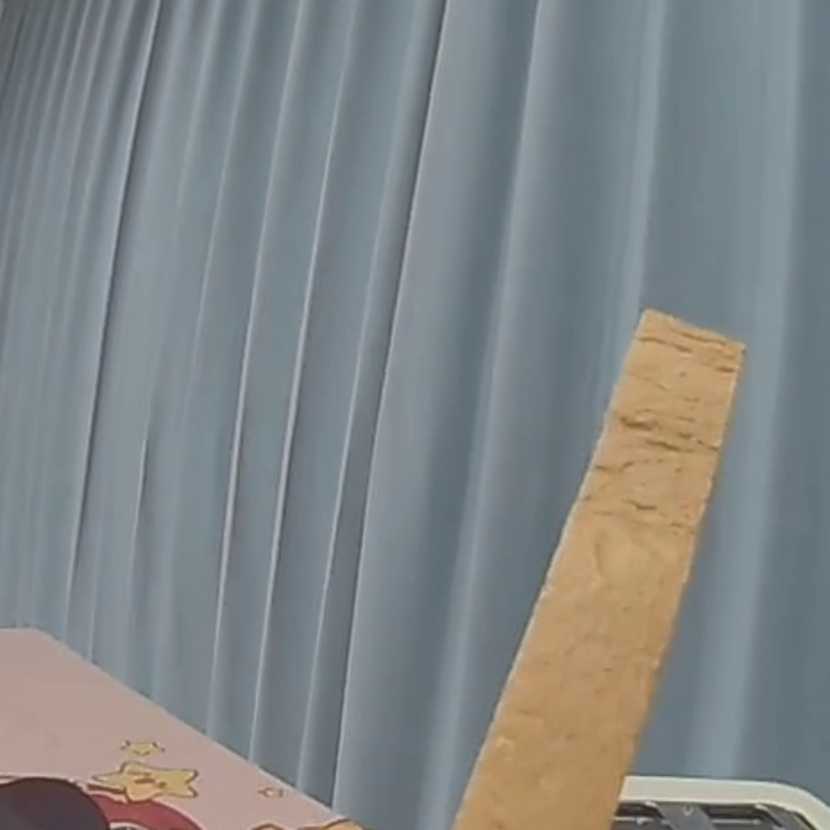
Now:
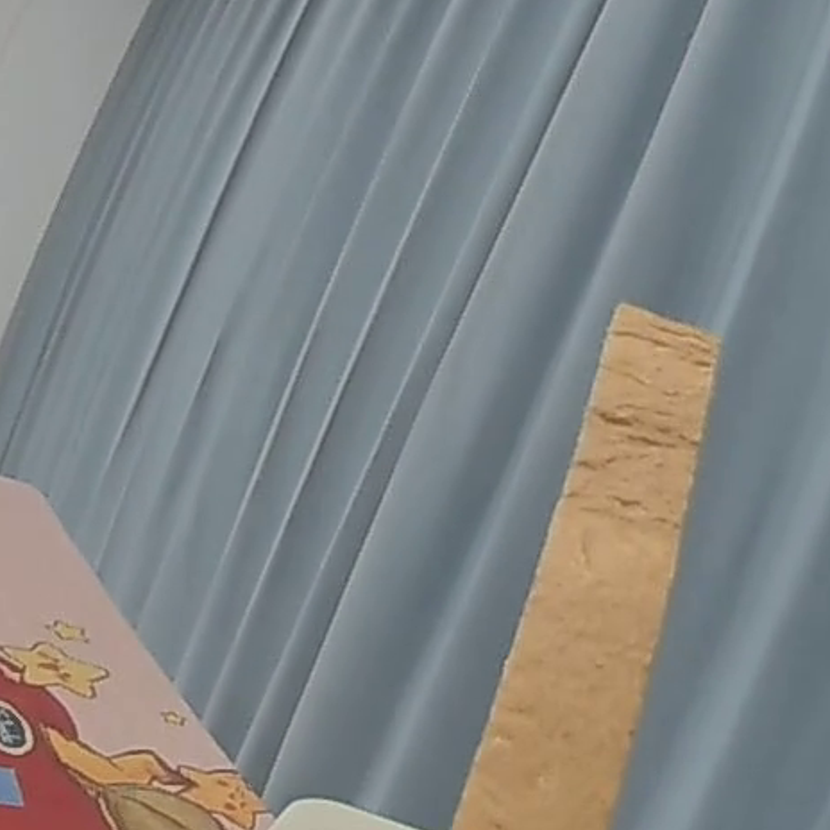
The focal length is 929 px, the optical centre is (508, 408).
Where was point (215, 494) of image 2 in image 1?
[189, 592]
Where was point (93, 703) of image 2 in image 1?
[198, 800]
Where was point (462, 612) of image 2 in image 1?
[468, 630]
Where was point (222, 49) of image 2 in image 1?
[65, 163]
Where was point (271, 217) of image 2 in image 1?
[165, 314]
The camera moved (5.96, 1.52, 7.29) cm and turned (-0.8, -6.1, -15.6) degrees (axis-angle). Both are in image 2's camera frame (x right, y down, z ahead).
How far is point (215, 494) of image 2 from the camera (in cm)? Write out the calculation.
In image 1: (189, 592)
Lens distortion: too large to triangulate
Estimated depth ≈ 181.0 cm
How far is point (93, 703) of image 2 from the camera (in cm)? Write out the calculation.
In image 1: (198, 800)
Lens distortion: too large to triangulate
Estimated depth ≈ 60.3 cm
